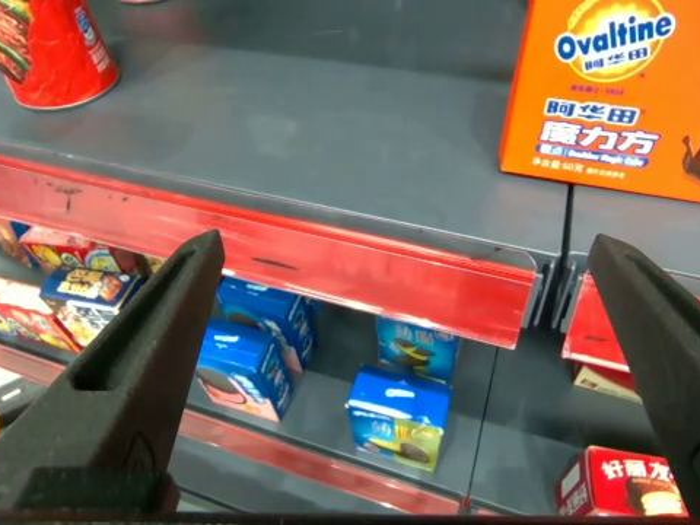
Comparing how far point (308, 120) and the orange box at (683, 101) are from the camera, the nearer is the orange box at (683, 101).
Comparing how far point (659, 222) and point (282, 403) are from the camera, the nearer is point (659, 222).
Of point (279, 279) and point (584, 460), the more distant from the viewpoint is point (584, 460).
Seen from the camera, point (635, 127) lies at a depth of 20 cm.
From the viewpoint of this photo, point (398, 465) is 58 cm away.
